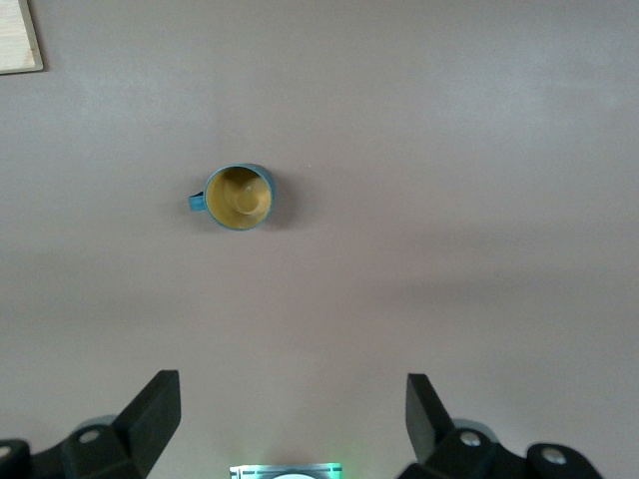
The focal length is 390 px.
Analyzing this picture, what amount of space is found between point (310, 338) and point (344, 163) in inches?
11.02

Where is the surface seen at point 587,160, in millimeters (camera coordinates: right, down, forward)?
(391, -119, 564)

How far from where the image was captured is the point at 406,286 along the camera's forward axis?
23.68 inches

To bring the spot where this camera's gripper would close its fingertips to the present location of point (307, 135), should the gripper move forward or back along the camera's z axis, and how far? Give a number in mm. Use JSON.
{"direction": "forward", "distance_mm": 378}

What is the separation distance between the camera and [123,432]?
4.44 inches

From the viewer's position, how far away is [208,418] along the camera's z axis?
2.121ft

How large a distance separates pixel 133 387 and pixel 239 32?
0.566 metres

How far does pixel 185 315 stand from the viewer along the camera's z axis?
23.62 inches

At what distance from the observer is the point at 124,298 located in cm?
59.0

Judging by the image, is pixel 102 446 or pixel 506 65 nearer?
pixel 102 446

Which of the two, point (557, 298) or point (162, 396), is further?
point (557, 298)

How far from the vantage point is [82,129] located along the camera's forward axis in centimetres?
52.8

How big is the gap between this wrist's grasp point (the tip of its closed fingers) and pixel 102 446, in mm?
78

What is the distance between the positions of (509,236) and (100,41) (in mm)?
637

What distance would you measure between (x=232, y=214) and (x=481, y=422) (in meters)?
0.553

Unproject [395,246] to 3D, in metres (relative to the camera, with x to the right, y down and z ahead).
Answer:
(0.112, 0.009, 0.585)

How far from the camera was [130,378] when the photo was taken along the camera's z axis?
0.623 meters

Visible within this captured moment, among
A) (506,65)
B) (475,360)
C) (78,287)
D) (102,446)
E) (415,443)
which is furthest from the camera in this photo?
(475,360)

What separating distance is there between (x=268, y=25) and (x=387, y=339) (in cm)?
49.2

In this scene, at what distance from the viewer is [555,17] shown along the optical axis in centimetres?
51.5

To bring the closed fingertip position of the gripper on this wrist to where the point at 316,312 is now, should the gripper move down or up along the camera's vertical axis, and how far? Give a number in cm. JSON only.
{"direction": "down", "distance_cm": 5.3}

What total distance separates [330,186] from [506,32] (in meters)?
0.315

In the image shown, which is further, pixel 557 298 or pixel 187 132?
pixel 557 298

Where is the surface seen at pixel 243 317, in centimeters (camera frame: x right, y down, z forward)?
(-12.3, 12.0, 60.5)

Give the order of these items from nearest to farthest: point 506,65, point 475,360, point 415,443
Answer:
point 415,443 → point 506,65 → point 475,360

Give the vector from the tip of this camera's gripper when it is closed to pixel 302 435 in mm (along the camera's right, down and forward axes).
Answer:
(-24, 275, 498)

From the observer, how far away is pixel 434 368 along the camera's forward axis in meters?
0.639
